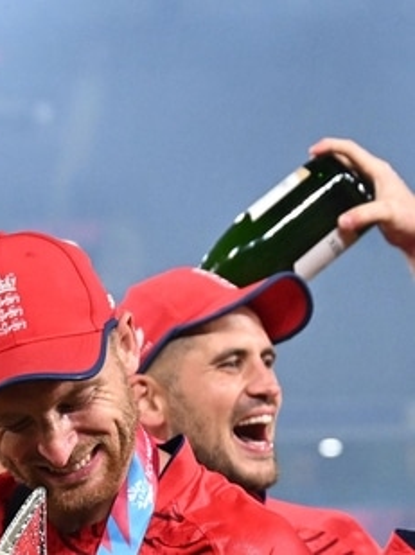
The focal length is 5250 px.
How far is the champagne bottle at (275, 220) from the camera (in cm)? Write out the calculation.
Opposite edges: (231, 283), (360, 172)
Actual size ≈ 19.9 cm
Size in pixels = √((360 − 231)² + (283 − 172)²) = 170 px
Distance = focal length × actual size ÷ size in pixels = 5250 × 19.9 ÷ 170 = 614.6 cm
